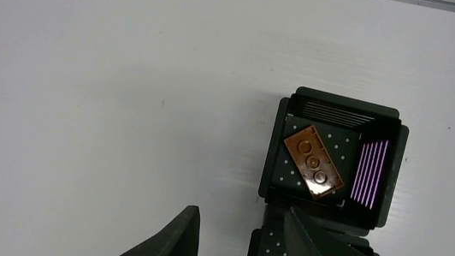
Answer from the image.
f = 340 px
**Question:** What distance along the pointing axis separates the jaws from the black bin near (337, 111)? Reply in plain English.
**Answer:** The black bin near (337, 111): 4.2 inches.

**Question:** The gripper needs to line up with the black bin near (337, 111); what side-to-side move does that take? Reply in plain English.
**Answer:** 2.7 inches to the right.

